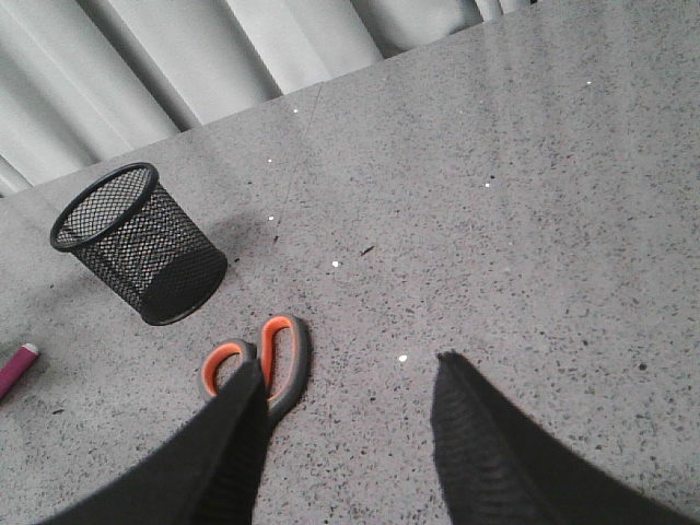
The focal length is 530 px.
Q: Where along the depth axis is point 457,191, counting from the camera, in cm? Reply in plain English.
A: Looks like 38.6cm.
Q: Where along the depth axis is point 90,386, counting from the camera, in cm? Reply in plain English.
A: Looks like 40.5cm.
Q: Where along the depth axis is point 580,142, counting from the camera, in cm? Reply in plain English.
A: Looks like 36.7cm.
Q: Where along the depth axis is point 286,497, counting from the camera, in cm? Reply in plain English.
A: Looks like 27.3cm.
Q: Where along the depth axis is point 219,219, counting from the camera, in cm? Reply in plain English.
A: Looks like 50.5cm.
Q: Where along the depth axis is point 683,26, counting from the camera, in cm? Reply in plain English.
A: Looks like 41.0cm.
